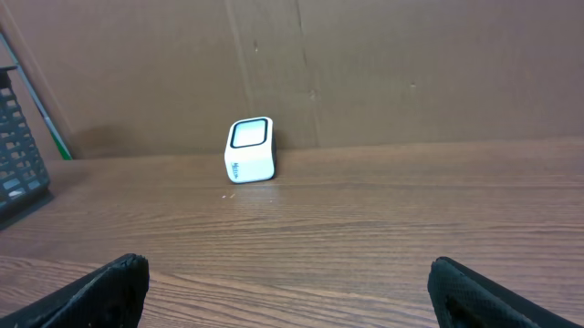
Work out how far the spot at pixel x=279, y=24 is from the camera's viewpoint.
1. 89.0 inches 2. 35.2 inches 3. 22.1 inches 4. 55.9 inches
3.
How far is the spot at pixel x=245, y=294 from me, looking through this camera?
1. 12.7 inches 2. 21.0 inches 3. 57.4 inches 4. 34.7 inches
1.
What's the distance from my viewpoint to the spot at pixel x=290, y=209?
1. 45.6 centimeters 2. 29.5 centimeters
1.
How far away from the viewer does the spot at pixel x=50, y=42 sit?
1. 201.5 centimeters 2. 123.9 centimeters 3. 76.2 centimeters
3.
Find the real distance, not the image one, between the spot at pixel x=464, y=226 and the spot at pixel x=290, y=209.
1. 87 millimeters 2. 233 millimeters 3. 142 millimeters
2.
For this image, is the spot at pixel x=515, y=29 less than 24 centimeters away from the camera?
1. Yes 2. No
2.
